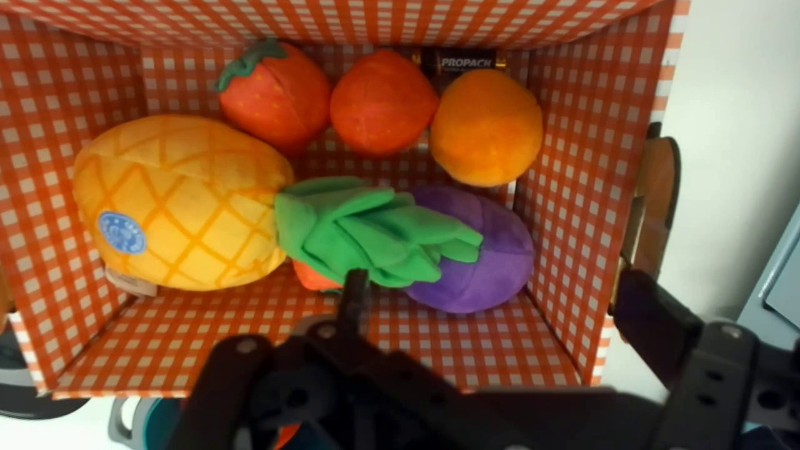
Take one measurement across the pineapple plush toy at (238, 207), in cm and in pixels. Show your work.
Physical span ≈ 17.3 cm
Edge pixels: (74, 192), (474, 230)
Apparent span = √((474 − 74)² + (230 − 192)²) = 402 px
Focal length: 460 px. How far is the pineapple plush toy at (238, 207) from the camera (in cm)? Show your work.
Depth = focal length × physical span / apparent span = 460 × 17.3 / 402 = 19.8 cm
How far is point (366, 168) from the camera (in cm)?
26.7
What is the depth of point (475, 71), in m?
0.226
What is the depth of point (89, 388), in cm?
21.2
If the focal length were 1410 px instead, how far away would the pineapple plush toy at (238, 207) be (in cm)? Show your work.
Depth = focal length × physical span / apparent span = 1410 × 17.3 / 402 = 60.7 cm
